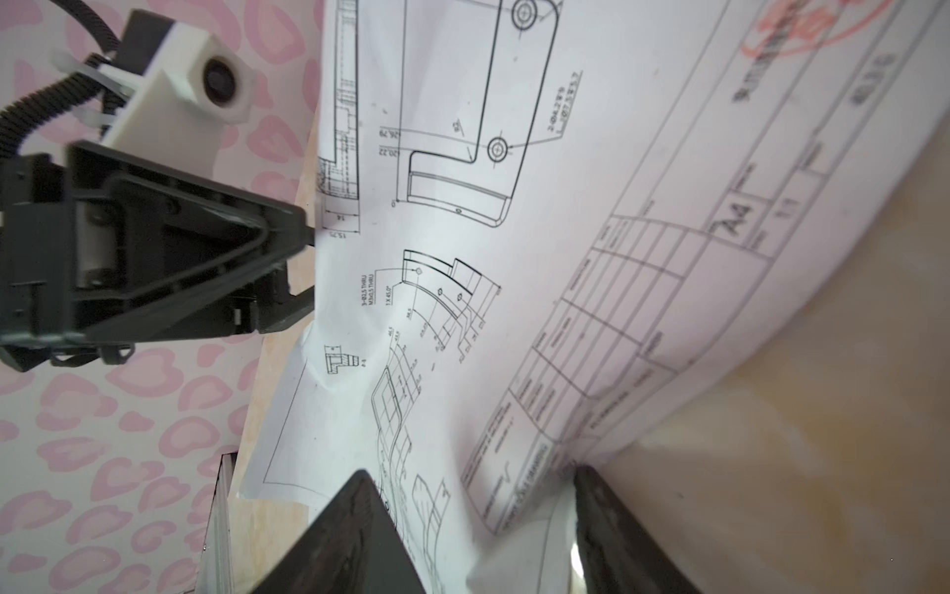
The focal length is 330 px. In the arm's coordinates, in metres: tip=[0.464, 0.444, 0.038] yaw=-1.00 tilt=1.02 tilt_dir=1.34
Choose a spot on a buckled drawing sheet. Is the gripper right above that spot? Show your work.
Buckled drawing sheet: pixel (514, 257)
Where the gripper would land: (489, 481)
Offset right in the picture ≈ 0.002 m
Offset up in the picture ≈ 0.068 m
Picture right, in the arm's axes = (cos(yaw), sin(yaw)) = (cos(-1.00), sin(-1.00)) = (0.540, -0.841)
Picture up, in the arm's axes = (-sin(yaw), cos(yaw)) = (0.841, 0.540)
Move = offset right × picture right + offset up × picture up = 0.002 × (0.540, -0.841) + 0.068 × (0.841, 0.540) = (0.058, 0.035) m
Goal = tip + move = (0.464, 0.444) + (0.058, 0.035) = (0.522, 0.479) m
Length of the move = √(0.058² + 0.035²) = 0.068 m
Lined up (within 0.02 m)? 0.068 ≥ 0.02, so no
